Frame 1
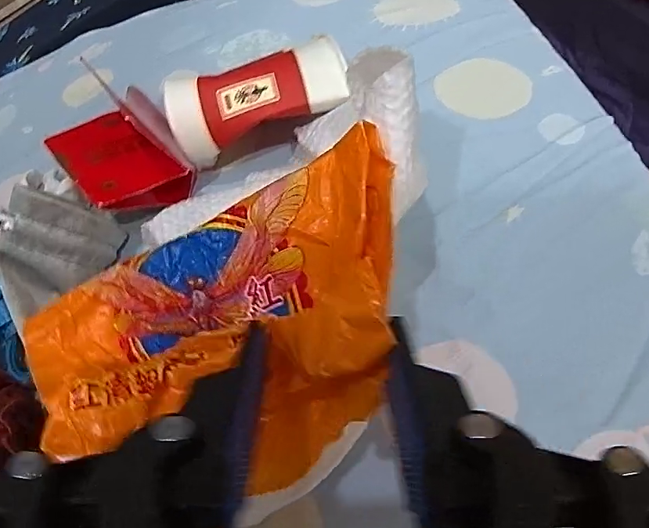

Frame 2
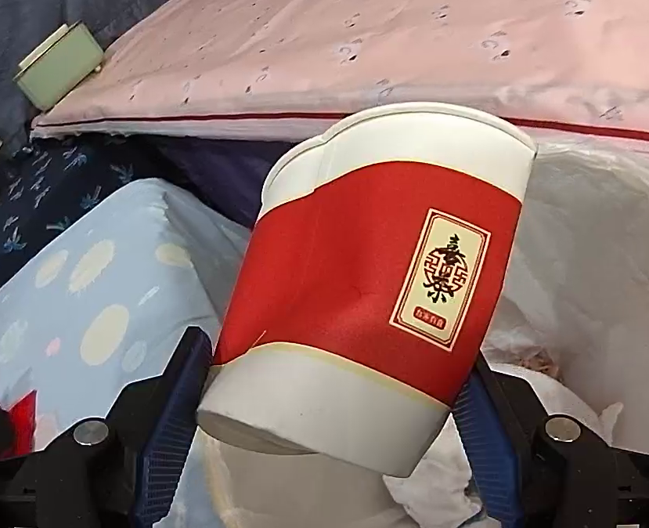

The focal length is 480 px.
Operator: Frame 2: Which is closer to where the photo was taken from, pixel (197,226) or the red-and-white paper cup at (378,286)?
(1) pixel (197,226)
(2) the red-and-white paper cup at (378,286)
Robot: (2)
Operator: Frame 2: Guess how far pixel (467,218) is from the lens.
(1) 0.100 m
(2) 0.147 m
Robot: (1)
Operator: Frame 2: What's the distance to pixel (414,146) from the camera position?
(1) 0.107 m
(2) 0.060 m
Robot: (1)
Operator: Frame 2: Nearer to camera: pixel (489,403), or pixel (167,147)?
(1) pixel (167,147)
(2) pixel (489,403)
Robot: (2)
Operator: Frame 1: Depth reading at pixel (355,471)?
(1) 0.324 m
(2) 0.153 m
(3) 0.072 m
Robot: (2)
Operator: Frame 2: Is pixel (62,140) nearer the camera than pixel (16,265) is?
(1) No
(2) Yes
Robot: (1)
